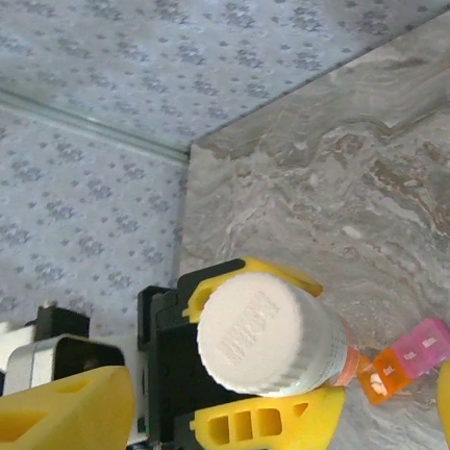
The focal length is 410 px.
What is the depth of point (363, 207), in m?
0.523
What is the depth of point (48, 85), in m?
0.703
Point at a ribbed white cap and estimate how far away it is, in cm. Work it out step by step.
Position in the image: (266, 334)
Endpoints: (246, 392), (296, 287)
Span in the image = √((296 - 246)² + (392 - 287)²) = 116 px
Physical span ≈ 3.8 cm
Depth = focal length × physical span / span in the image = 410 × 3.8 / 116 = 13.4 cm
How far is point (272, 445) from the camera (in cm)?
16.0
